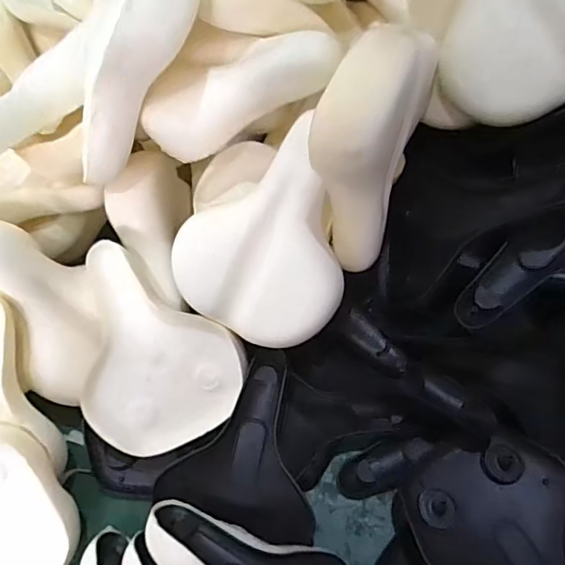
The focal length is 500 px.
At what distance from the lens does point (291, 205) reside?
0.521 metres

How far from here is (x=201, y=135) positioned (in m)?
0.561

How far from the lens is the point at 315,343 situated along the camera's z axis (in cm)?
61.3

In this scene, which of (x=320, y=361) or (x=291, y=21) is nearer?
(x=291, y=21)

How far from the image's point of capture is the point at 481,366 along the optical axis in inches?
22.60

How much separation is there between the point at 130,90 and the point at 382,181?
26.9 cm

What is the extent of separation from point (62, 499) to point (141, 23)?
1.613ft

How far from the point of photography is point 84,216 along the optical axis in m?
0.722

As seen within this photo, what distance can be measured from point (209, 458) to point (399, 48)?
1.484 feet

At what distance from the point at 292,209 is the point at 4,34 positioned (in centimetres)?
57.2

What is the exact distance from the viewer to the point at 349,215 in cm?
54.3

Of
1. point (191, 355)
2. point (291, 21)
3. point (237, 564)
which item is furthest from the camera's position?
point (191, 355)

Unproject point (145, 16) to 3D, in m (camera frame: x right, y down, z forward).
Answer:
(-0.118, -0.230, 0.435)

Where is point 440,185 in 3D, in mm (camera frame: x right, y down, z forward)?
(186, -114, 592)

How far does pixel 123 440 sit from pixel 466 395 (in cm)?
40.2

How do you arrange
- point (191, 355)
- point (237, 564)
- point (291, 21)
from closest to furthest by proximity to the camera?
1. point (237, 564)
2. point (291, 21)
3. point (191, 355)

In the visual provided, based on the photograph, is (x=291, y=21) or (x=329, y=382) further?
(x=329, y=382)

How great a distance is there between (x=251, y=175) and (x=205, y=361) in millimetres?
234

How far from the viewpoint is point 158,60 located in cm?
47.9

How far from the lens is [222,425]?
57.6 cm

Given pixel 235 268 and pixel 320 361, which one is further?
pixel 320 361

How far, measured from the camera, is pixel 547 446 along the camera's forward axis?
566mm

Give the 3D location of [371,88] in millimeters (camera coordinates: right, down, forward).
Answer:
(74, -161, 417)
